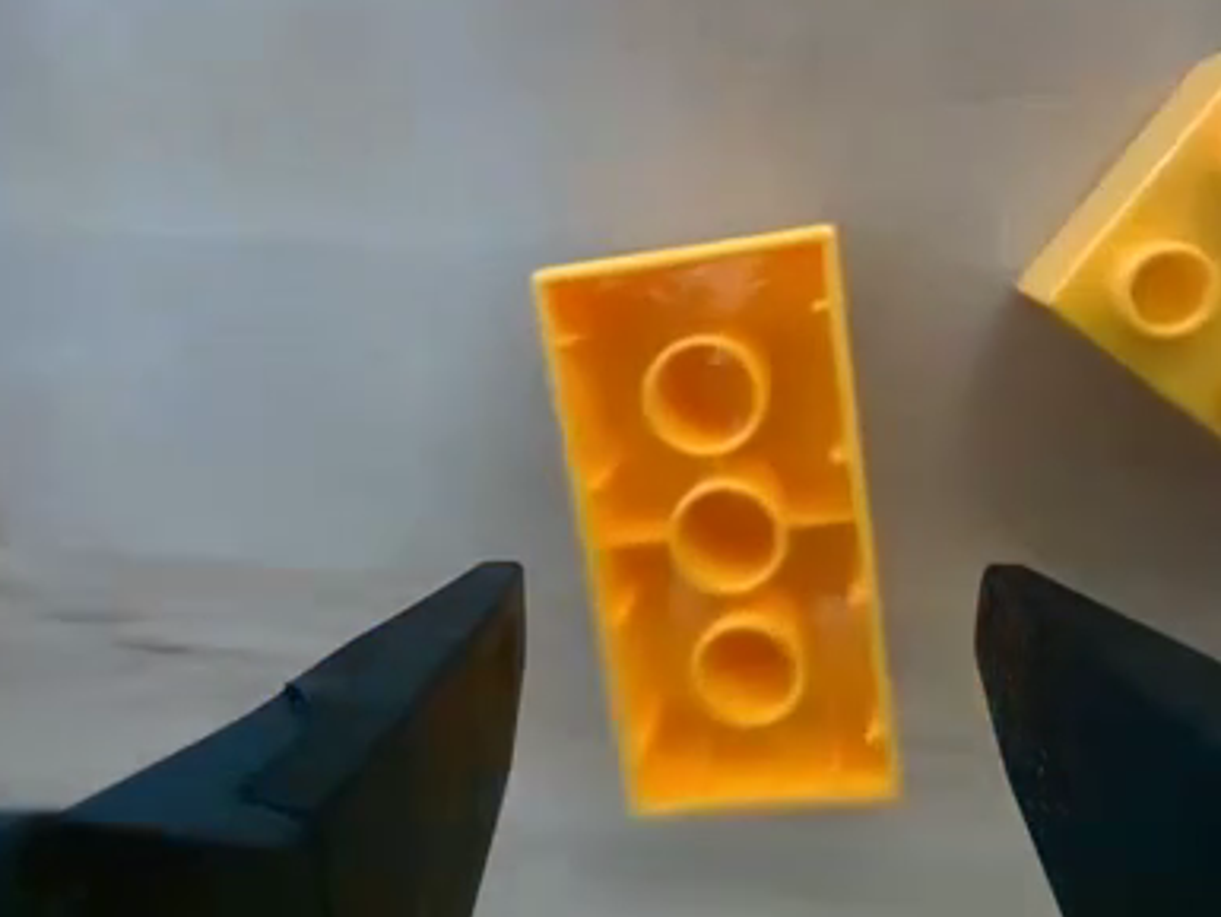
Question: Quick check: width of the yellow-orange block near (692, 334)? Reply in plain English.
Answer: Width-wise, the yellow-orange block near (692, 334) comes in at 3.1 centimeters.

Question: What's the span of the yellow-orange block near (692, 334) along its longest direction? Reply in plain English.
Answer: Lengthwise, the yellow-orange block near (692, 334) comes in at around 6.4 centimeters.

Question: How far does the yellow-orange block near (692, 334) lie from the point of view of this shot? Reply in plain English.
Answer: From the lens, the yellow-orange block near (692, 334) is about 11.0 centimeters away.

